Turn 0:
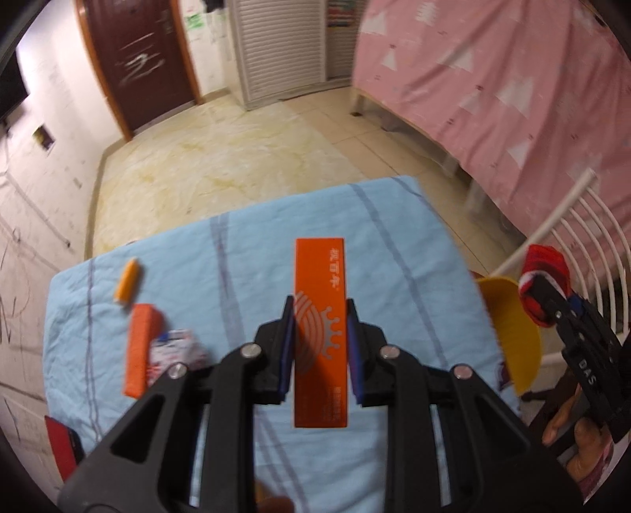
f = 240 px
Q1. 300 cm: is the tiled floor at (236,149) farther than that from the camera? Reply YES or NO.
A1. NO

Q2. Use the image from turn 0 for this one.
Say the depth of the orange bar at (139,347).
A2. about 16.1 cm

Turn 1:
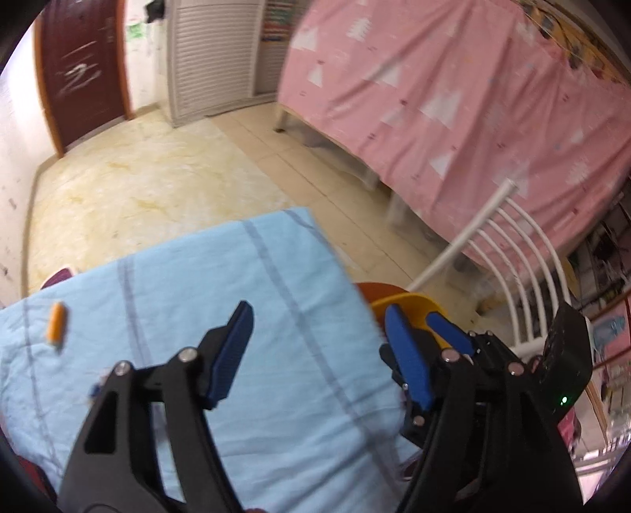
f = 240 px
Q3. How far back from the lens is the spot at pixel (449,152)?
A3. about 99.4 cm

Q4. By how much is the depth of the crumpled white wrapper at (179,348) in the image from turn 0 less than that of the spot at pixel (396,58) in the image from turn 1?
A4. 77.8 cm

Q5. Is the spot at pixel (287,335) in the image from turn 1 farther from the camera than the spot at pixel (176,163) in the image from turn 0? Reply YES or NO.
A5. NO

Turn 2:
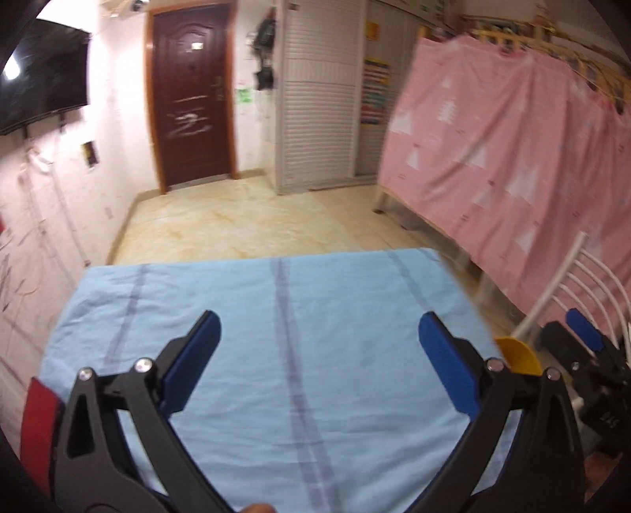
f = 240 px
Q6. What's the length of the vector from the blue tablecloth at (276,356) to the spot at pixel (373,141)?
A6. about 249.3 cm

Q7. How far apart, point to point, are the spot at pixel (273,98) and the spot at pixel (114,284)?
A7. about 191.8 cm

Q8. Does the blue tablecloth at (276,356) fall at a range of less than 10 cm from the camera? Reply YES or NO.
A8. NO

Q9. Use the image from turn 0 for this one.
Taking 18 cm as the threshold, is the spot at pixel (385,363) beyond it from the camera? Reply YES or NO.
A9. NO

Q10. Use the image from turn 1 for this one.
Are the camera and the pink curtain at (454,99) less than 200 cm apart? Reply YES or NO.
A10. YES

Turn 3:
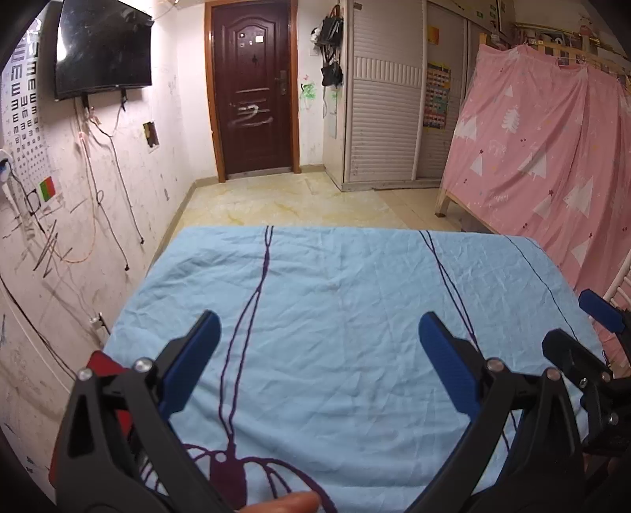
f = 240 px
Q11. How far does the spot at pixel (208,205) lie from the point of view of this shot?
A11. about 203.4 cm

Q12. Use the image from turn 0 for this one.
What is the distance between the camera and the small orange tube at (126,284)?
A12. about 20.1 cm

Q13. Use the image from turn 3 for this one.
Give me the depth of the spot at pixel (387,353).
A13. about 17.9 cm

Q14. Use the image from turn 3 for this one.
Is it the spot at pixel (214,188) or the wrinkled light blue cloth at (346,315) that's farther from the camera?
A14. the spot at pixel (214,188)

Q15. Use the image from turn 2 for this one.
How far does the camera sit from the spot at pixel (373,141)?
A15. about 230.4 cm

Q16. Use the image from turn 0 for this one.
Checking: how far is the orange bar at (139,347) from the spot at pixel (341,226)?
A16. about 23.5 cm

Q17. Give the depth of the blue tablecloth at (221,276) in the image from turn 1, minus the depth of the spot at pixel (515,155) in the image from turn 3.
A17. -81.4 cm

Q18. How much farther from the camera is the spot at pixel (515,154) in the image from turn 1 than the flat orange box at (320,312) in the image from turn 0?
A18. 74.1 cm

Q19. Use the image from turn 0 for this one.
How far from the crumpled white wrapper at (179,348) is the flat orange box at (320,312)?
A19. about 13.4 cm

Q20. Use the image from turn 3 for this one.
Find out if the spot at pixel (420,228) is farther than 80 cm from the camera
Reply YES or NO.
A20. YES

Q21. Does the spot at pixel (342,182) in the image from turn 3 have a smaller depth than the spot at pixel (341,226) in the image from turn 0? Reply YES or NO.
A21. NO

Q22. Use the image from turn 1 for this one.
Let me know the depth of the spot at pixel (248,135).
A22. about 166.7 cm

